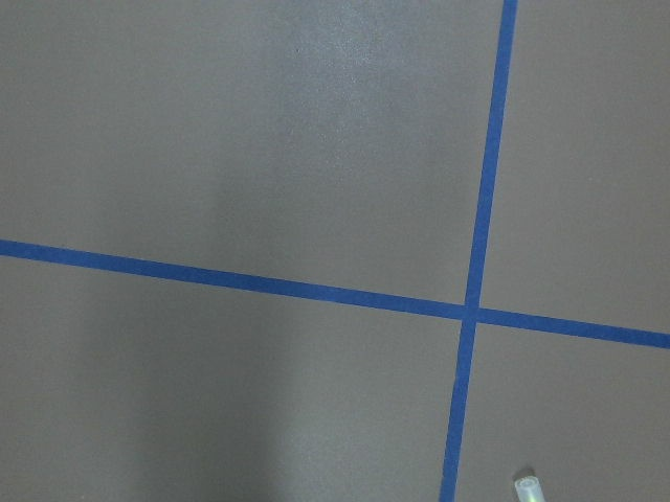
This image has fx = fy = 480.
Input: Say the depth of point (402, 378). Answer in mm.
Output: 317 mm
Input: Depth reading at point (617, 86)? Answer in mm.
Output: 334 mm
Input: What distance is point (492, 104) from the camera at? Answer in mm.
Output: 328 mm
